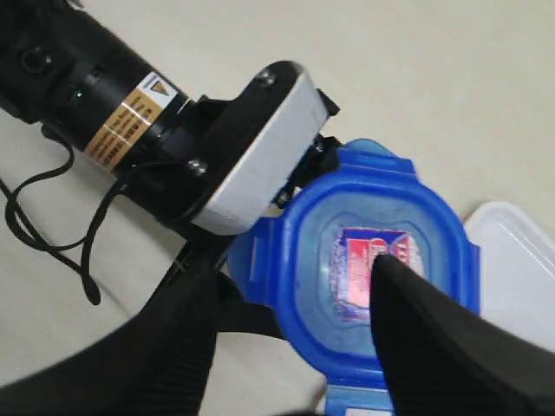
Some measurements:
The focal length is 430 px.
How much farther from the viewer is the spot at pixel (552, 154) than the spot at pixel (153, 383)?
35.1cm
How far is the spot at pixel (153, 383) from the spot at pixel (552, 154)?
45.8cm
Please tell me whether the blue lid at (303, 285) or the spot at pixel (247, 369) is farther from the camera.
the spot at pixel (247, 369)
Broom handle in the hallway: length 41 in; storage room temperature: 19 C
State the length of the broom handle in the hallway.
41 in
Depth comparison between the spot at pixel (435, 61) and the spot at pixel (328, 339): which is farther?
the spot at pixel (435, 61)
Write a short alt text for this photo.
A black robot arm with a cable reaches beside a blue-rimmed container on a pale surface.
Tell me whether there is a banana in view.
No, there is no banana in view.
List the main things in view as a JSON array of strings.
["black robot arm", "black cable", "orange and white warning label", "blue-rimmed container", "red and white item", "white object at the right edge", "dark blurry gripper fingers", "pale surface"]
